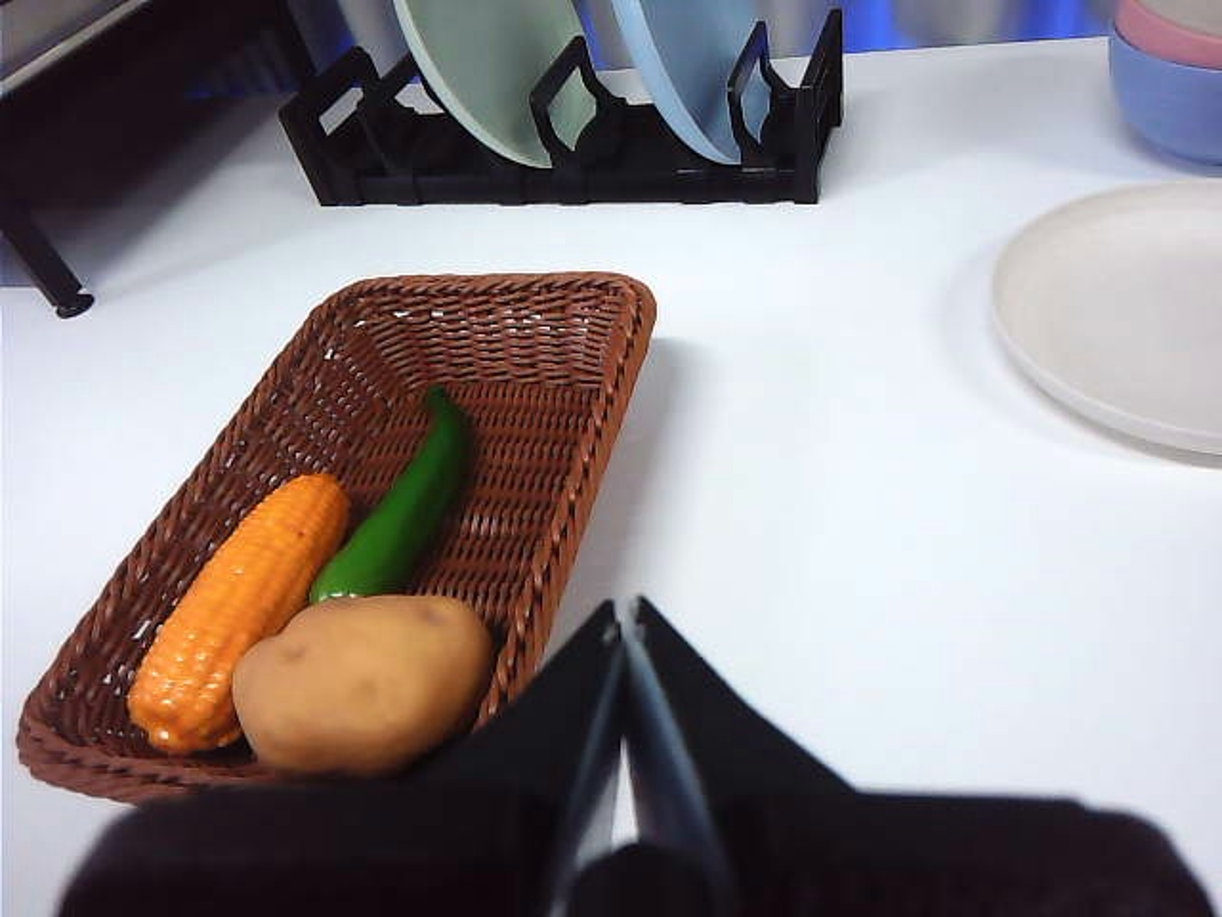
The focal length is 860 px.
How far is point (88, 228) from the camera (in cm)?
74.5
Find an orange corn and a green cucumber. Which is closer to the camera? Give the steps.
Orange corn: pixel (241, 612), depth ≈ 34.0 cm
Green cucumber: pixel (401, 507), depth ≈ 38.0 cm
Compare the depths: 34.0 < 38.0
Answer: orange corn
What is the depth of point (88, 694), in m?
0.333
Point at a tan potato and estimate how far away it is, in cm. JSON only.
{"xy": [363, 681], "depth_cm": 29.1}
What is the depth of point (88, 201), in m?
0.784
